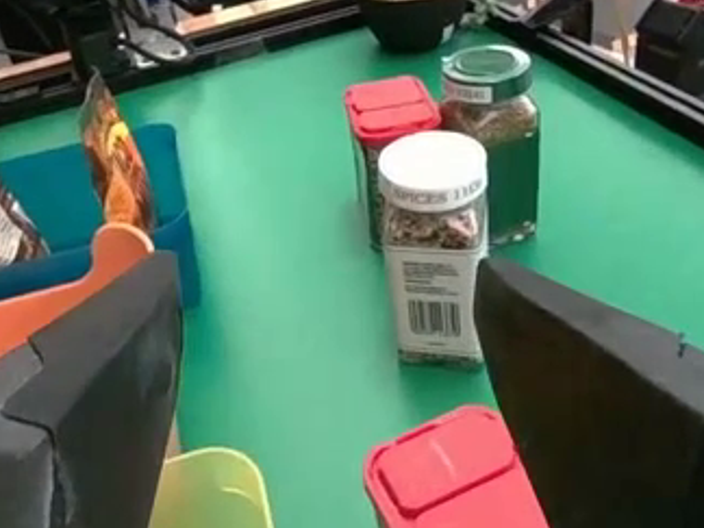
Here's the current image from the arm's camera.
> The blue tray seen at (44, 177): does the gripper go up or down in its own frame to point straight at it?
down
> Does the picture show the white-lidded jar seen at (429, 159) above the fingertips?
yes
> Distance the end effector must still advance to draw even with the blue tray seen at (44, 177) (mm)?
about 342 millimeters
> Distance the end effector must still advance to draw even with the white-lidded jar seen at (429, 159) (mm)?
about 183 millimeters
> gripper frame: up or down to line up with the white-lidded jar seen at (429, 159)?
down
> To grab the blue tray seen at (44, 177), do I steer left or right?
left
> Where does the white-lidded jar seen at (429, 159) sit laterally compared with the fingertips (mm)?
right by 57 millimeters
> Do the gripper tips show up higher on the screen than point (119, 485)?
yes
